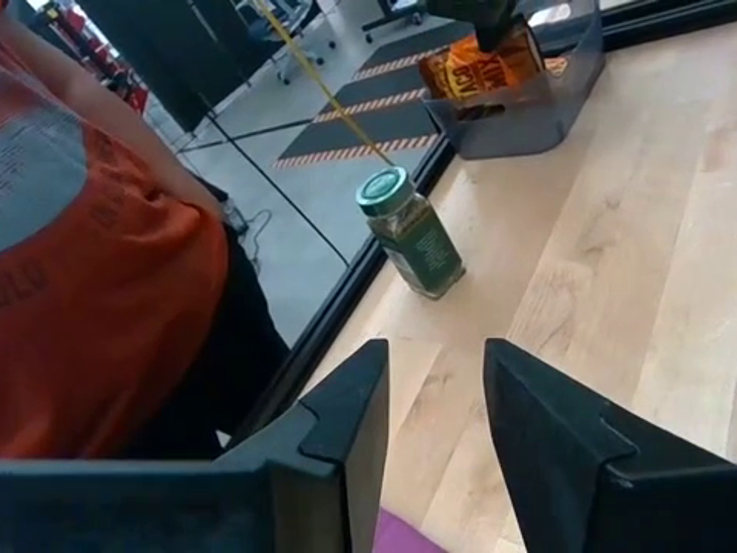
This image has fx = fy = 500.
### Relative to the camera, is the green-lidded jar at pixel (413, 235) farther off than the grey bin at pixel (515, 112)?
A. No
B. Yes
A.

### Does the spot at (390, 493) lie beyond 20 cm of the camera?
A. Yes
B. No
A.

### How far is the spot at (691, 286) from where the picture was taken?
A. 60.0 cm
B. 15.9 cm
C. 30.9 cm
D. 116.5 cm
C.

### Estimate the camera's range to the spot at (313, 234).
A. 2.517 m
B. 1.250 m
A.

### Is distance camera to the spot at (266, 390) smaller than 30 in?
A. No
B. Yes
B.

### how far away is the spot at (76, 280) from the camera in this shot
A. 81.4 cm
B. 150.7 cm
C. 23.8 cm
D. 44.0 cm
D.

